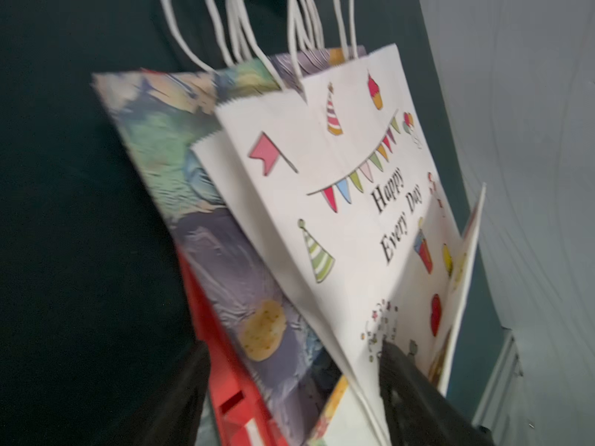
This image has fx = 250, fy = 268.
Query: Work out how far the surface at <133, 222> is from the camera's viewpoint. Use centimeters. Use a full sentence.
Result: The estimated depth of the surface at <133, 222> from the camera is 11.2 centimeters.
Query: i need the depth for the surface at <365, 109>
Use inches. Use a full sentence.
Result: The surface at <365, 109> has a depth from the camera of 6.8 inches.
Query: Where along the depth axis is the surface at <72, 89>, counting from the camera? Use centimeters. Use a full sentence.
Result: The surface at <72, 89> appears at a camera distance of 10.4 centimeters.
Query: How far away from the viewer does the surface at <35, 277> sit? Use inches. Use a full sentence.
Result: Along the camera's viewing axis, the surface at <35, 277> is 3.6 inches out.
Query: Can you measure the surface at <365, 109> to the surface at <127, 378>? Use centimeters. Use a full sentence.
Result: The distance separating the surface at <365, 109> and the surface at <127, 378> is roughly 19.2 centimeters.
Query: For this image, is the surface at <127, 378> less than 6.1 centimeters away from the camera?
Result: Nope.
